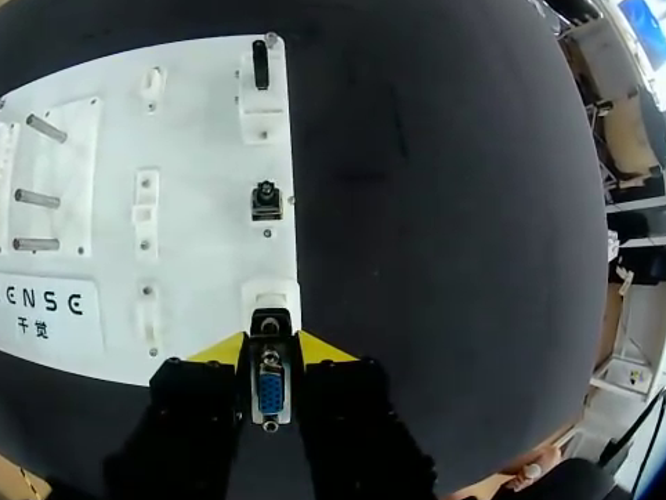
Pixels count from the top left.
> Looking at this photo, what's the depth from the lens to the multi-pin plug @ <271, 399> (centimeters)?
roughly 11.0 centimeters
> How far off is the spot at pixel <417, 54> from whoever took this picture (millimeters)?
roughly 209 millimeters
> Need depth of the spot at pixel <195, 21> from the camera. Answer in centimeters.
roughly 16.5 centimeters
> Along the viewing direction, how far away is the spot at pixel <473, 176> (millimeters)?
roughly 219 millimeters
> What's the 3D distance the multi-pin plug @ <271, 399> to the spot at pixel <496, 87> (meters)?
roughly 0.320 meters
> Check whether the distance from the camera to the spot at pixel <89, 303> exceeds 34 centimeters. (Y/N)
N
